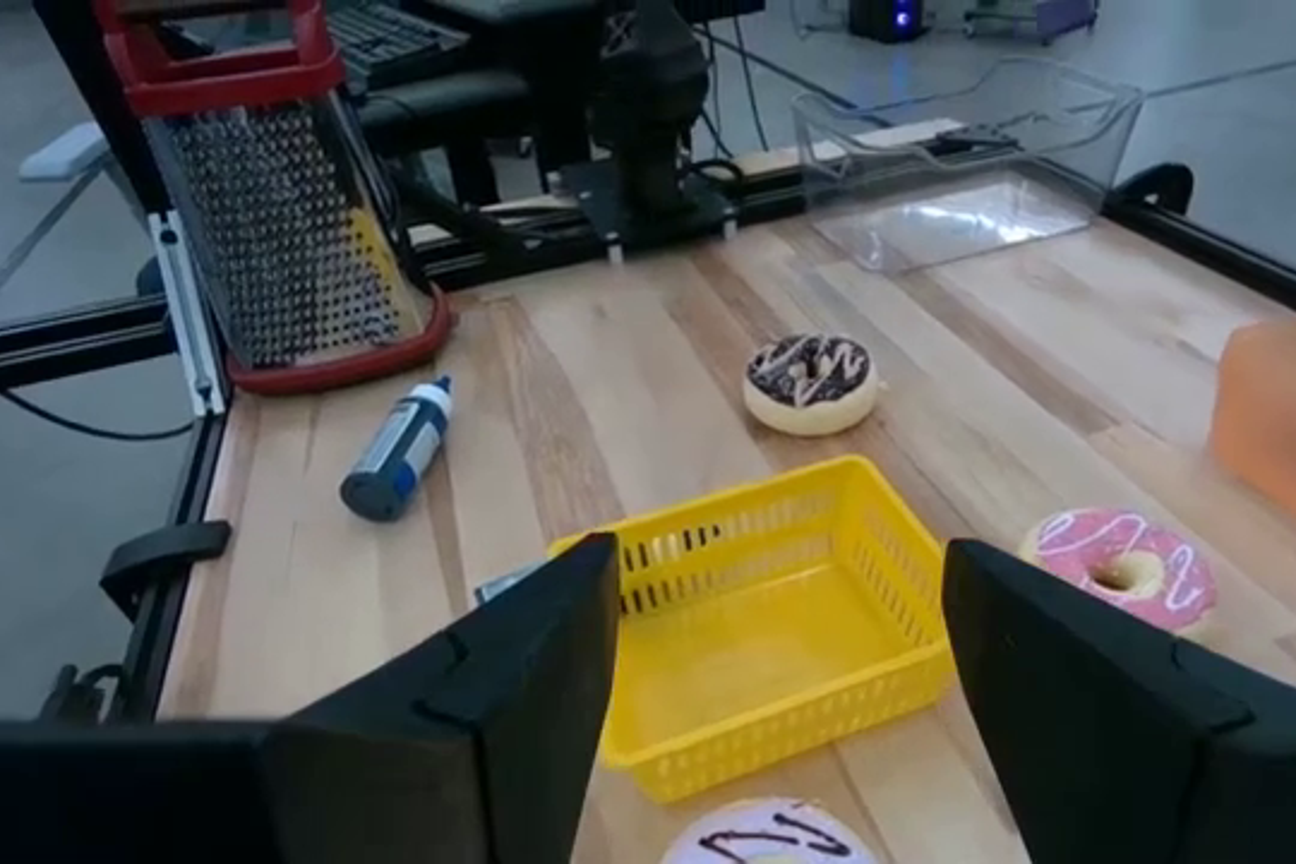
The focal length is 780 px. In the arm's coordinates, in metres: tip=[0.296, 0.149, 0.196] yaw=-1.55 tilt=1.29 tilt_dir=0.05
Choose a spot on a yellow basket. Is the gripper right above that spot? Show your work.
Yellow basket: at (783, 627)
Going straight down, the gripper lands: below the picture
Error right in the picture: about 0.001 m
Error up in the picture: about 0.162 m
Picture right, in the arm's axes = (cos(yaw), sin(yaw)) = (cos(-1.55), sin(-1.55)) = (0.021, -1.000)
Picture up, in the arm's axes = (-sin(yaw), cos(yaw)) = (1.000, 0.021)
Move = error right * picture right + error up * picture up = 0.001 * (0.021, -1.000) + 0.162 * (1.000, 0.021) = (0.162, 0.002) m
Goal = tip + move = (0.296, 0.149) + (0.162, 0.002) = (0.458, 0.151) m
Distance to move = sqrt(0.162^2 + 0.002^2) = 0.162 m
Lined up (within 0.02 m)? 0.162 >= 0.02, so no
